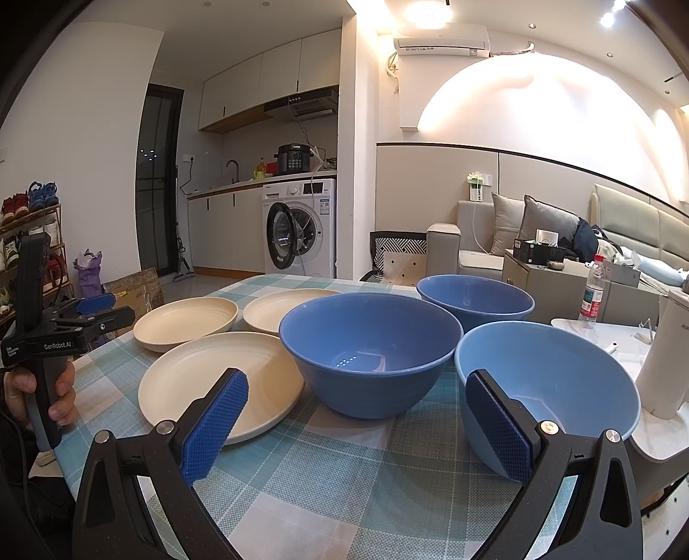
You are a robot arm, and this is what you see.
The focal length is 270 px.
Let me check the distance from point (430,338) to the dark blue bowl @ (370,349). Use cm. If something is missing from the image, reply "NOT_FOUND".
7.3 centimetres.
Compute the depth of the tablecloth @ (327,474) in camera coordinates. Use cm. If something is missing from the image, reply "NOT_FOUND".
17.3 centimetres.
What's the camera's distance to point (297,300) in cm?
51.3 centimetres.
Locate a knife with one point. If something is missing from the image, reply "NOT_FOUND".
NOT_FOUND
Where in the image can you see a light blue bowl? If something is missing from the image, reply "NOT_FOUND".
(547,388)
